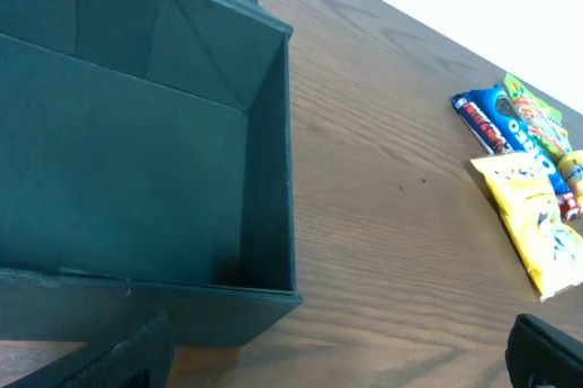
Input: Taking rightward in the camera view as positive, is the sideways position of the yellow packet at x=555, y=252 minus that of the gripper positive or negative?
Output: Positive
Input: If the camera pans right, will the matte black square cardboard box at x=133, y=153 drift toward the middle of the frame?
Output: No
